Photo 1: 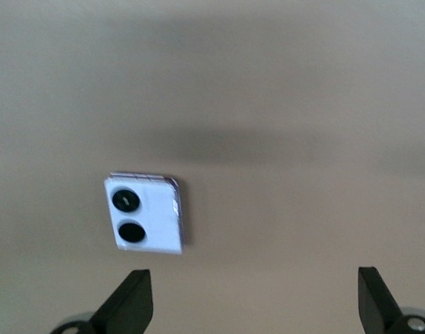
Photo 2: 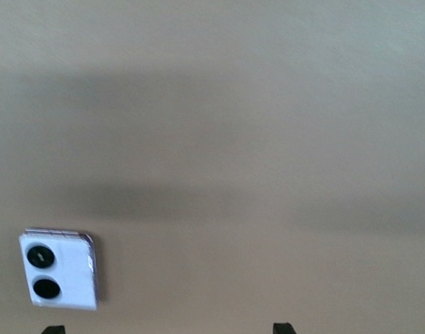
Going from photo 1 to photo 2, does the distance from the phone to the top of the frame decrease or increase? Increase
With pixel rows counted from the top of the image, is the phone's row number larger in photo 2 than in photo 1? Yes
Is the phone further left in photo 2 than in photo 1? Yes
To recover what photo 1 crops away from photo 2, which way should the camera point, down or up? Up
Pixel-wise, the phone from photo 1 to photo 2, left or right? Left
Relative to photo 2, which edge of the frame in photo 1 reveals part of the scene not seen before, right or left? Left
